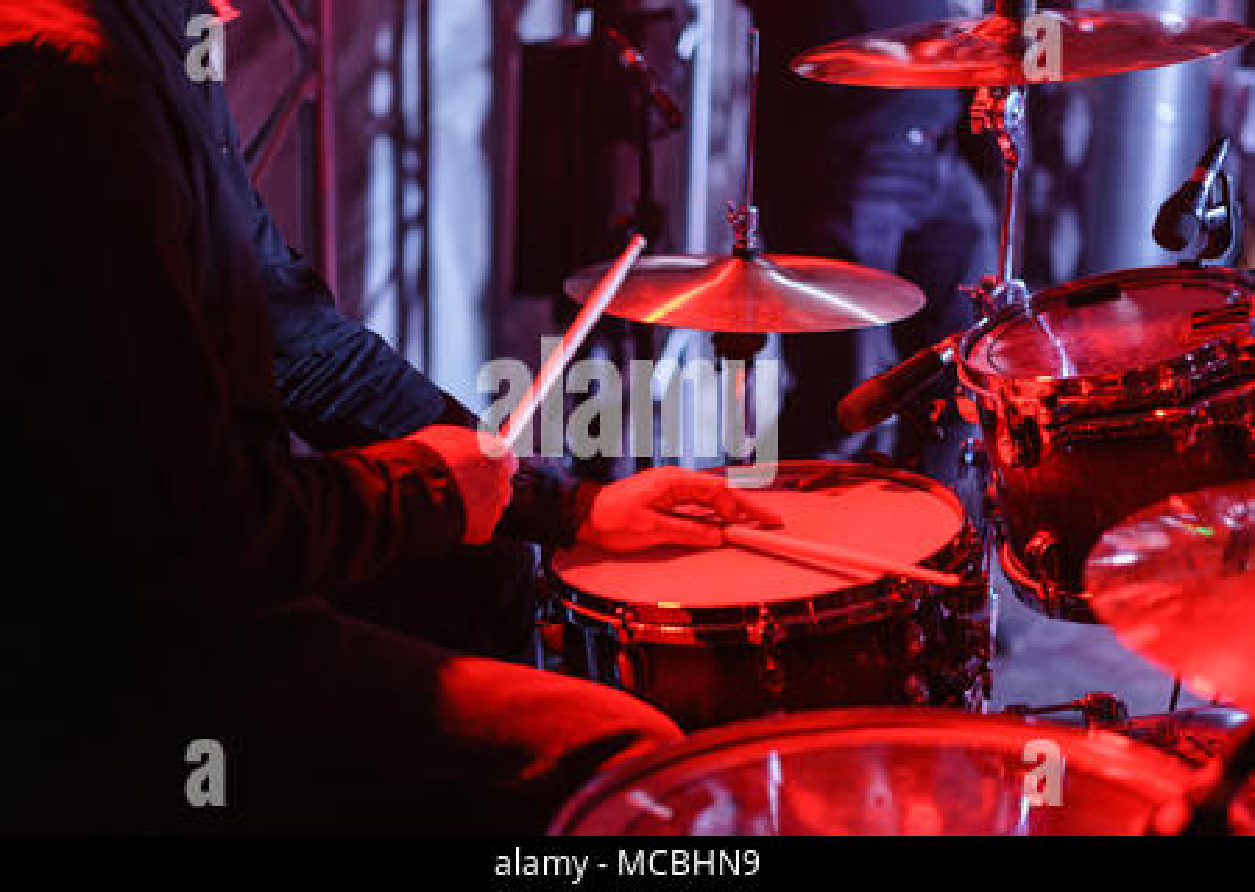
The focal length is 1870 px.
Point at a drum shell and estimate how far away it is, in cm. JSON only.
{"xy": [793, 645], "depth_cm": 148.6}
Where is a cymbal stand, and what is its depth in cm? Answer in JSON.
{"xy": [746, 246], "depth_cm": 193.6}
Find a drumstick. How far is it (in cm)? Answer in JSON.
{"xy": [832, 556], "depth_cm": 153.3}
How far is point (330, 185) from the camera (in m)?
2.614
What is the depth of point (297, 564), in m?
1.251
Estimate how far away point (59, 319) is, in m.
1.148
